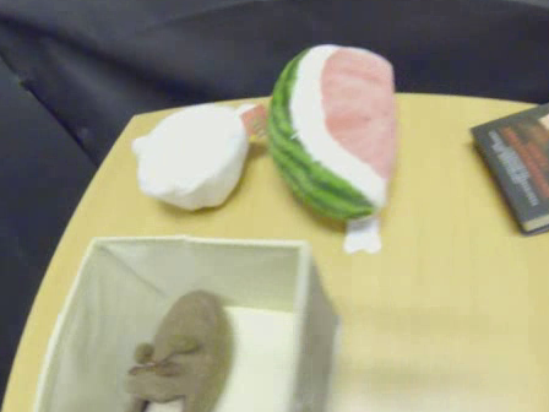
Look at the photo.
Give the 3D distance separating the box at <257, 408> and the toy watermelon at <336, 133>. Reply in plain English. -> About 0.327m, straight-line.
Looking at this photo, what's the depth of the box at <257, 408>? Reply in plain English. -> The depth is 0.328m.
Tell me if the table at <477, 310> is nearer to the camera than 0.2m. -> no
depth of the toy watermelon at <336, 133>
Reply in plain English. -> The camera is 0.406m from the toy watermelon at <336, 133>.
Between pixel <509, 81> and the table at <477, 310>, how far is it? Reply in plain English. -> Close to 0.541m.
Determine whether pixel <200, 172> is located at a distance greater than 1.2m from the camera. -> no
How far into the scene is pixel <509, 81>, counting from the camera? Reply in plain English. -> 0.619m from the camera.
